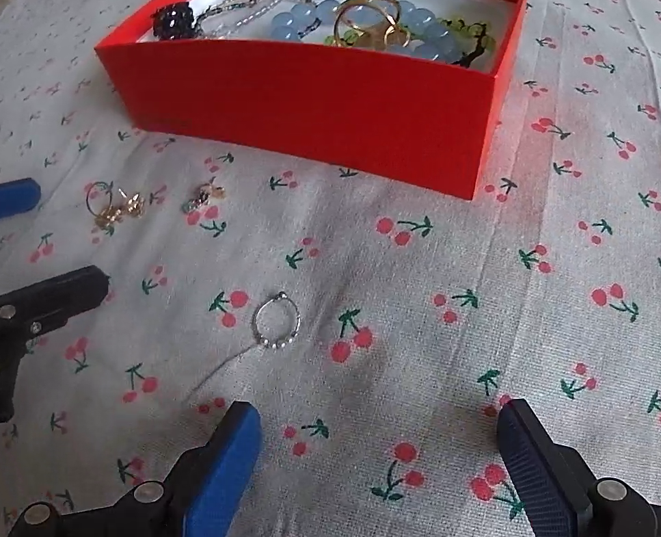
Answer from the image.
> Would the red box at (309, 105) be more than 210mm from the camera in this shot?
No
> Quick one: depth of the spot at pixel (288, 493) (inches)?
About 4.2in
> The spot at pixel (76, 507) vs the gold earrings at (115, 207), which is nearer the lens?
The spot at pixel (76, 507)
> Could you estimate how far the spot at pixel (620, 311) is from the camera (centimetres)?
About 11.9cm
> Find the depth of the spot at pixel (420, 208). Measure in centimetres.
About 15.0cm
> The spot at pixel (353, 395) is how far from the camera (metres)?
About 0.122m
